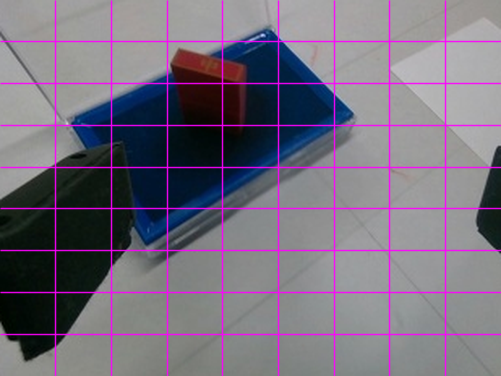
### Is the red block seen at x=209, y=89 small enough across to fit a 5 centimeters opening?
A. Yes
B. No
A. Yes

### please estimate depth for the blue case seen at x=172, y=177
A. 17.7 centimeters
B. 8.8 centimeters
A. 17.7 centimeters

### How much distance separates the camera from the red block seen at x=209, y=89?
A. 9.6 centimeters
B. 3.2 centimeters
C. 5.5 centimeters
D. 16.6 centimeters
D. 16.6 centimeters

